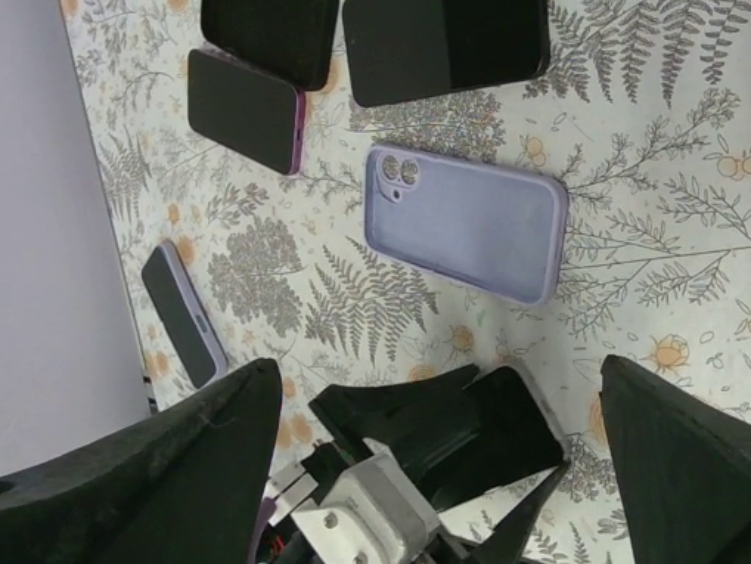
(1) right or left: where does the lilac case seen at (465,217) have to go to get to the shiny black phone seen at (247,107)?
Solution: left
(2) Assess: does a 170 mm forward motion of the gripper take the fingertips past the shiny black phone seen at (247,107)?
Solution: no
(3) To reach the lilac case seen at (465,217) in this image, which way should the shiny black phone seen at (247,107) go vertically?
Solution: down
